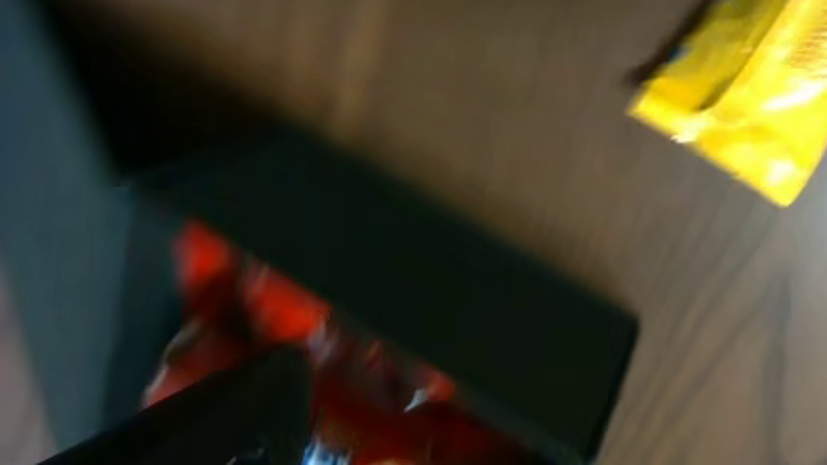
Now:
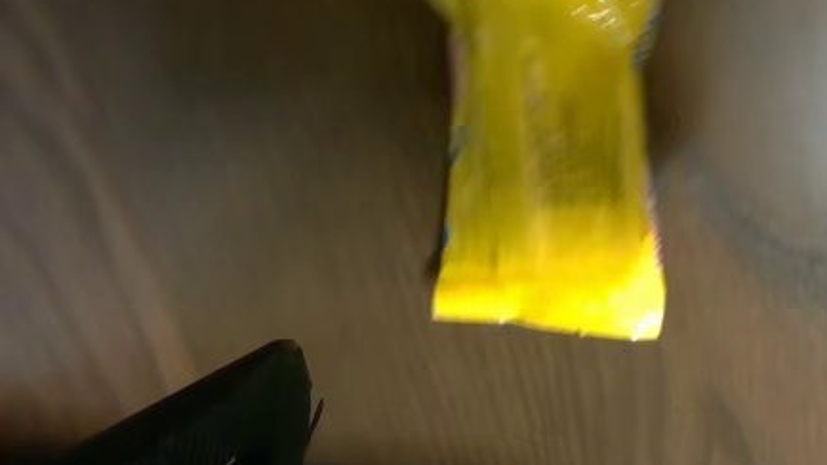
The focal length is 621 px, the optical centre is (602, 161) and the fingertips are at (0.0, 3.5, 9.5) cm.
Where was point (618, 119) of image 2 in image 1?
out of view
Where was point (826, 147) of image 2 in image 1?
out of view
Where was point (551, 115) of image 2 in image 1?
out of view
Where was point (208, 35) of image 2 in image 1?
out of view
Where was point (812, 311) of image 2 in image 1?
out of view
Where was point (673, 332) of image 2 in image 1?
[795, 209]
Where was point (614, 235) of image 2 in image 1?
[816, 112]
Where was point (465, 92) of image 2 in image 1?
out of view
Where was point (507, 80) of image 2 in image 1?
out of view
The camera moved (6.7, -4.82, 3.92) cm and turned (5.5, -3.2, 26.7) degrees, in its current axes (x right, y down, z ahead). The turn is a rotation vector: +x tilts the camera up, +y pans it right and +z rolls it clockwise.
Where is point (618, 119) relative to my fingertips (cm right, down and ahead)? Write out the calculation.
Match in image 1: out of view, so can't triangulate
Estimated depth ~ 14.0 cm
Right of the camera = (x - centre x) * depth / focal length = (618 - 602) * 14.0 / 621 = 0.4 cm
Down from the camera = (y - centre y) * depth / focal length = (119 - 161) * 14.0 / 621 = -0.9 cm
From the fingertips = (right, down, depth) - fingertips = (0.4, -0.9, 14.0) - (0.0, 3.5, 9.5) = (0.4, -4.4, 4.5) cm
Between the fingers? no
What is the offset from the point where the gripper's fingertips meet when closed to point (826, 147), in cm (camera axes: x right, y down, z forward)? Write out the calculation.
Match in image 1: out of view, so can't triangulate
Estimated depth ~ 15.9 cm
Right of the camera = (x - centre x) * depth / focal length = (826 - 602) * 15.9 / 621 = 5.7 cm
Down from the camera = (y - centre y) * depth / focal length = (147 - 161) * 15.9 / 621 = -0.4 cm
From the fingertips = (right, down, depth) - fingertips = (5.7, -0.4, 15.9) - (0.0, 3.5, 9.5) = (5.7, -3.9, 6.4) cm
Between the fingers? no
